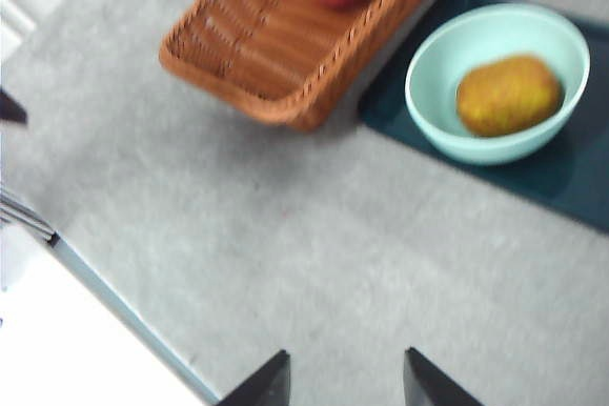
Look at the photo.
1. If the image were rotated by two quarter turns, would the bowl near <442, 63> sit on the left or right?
left
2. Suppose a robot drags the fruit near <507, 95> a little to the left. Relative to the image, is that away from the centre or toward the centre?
toward the centre
